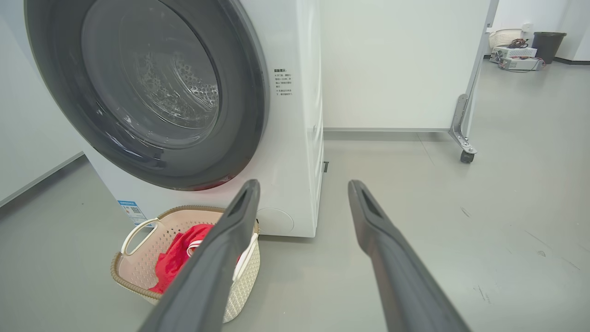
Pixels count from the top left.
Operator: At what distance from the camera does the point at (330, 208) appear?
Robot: approx. 0.701 metres
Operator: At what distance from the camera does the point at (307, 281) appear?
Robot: approx. 0.509 metres
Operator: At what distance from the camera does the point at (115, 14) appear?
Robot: approx. 0.365 metres
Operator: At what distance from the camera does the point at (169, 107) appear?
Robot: approx. 0.467 metres
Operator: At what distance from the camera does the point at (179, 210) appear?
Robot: approx. 0.555 metres
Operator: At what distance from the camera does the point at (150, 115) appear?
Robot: approx. 0.488 metres
